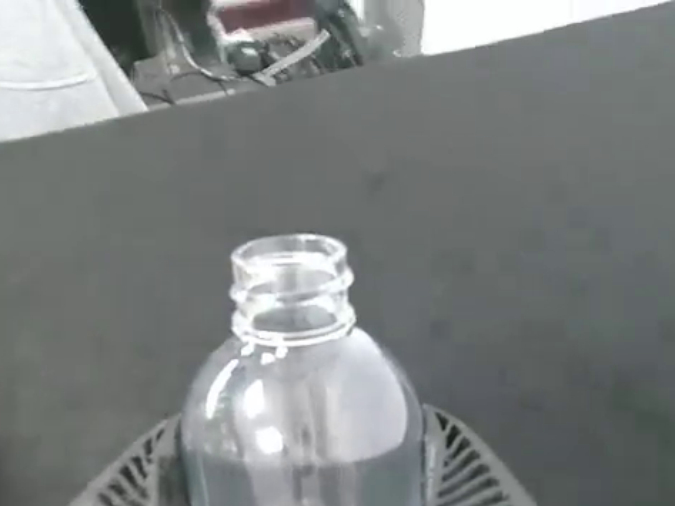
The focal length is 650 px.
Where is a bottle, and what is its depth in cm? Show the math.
Location: (301, 441)
Edges: (184, 459), (421, 459)
Apparent size = 421 − 184 = 237 px
Actual size ≈ 4.3 cm
Depth = focal length × actual size ÷ apparent size = 650 × 4.3 ÷ 237 = 11.8 cm
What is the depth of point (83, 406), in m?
0.283
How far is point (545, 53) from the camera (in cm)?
39.3
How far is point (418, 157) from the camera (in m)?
0.352
